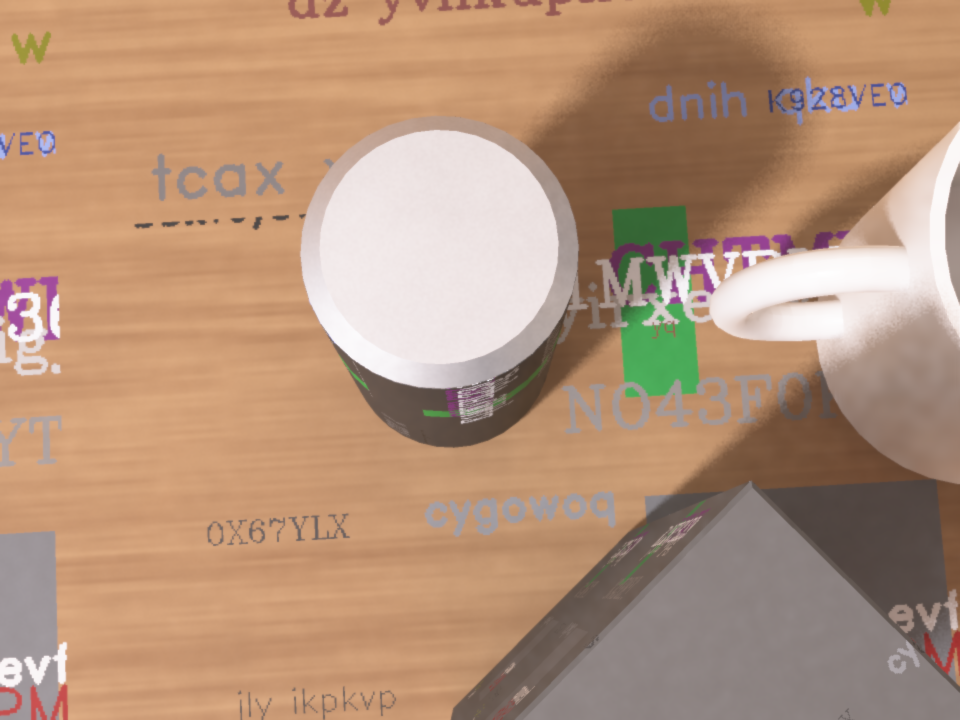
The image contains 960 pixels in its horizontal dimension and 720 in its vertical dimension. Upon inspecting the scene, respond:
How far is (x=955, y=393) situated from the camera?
34.8cm

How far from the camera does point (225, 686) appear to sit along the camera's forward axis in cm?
42.6

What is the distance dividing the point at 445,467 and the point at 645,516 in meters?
0.055

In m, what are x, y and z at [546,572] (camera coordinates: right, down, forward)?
(0.018, 0.056, 0.431)

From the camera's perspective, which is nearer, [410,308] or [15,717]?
[410,308]

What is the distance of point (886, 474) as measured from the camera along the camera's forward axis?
0.434m

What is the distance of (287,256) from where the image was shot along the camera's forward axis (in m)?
0.443

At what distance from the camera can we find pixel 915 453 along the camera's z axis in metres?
0.413

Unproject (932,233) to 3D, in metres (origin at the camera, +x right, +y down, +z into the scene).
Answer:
(0.091, -0.026, 0.328)

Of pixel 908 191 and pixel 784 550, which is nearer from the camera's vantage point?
pixel 784 550

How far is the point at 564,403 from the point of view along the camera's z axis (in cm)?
43.7

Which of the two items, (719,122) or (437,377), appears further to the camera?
(719,122)

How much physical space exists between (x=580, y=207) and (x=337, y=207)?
0.486 feet

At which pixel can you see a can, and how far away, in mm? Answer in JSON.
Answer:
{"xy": [442, 275], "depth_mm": 306}

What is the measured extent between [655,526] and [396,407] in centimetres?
6.2

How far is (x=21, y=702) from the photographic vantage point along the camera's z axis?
16.77 inches

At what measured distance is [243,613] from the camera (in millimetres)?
429
